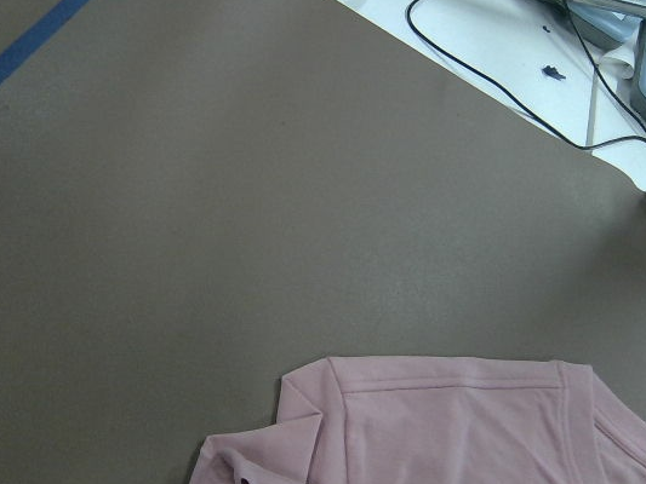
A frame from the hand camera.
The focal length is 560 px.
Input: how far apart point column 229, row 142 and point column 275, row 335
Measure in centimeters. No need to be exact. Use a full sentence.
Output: The distance of point column 229, row 142 from point column 275, row 335 is about 10cm.
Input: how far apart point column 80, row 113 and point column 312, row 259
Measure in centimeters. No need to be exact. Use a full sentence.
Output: The distance of point column 80, row 113 from point column 312, row 259 is about 13cm.
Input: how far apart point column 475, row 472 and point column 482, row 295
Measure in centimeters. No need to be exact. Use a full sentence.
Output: The distance of point column 475, row 472 from point column 482, row 295 is about 9cm.
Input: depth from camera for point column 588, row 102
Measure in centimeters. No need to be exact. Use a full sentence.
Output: In camera coordinates, point column 588, row 102 has a depth of 63cm.
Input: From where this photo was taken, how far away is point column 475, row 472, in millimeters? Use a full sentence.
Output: Along the camera's viewing axis, point column 475, row 472 is 254mm out.
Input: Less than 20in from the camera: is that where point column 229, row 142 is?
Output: Yes
